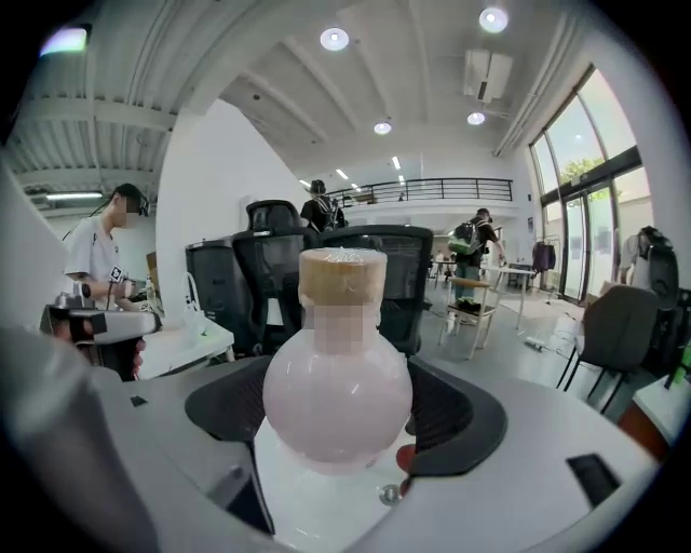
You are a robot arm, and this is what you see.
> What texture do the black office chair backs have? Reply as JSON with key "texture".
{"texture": "mesh"}
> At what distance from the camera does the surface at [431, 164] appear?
~425.7 cm.
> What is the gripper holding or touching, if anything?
A round, pale pink bottle
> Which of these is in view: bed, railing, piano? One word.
Railing
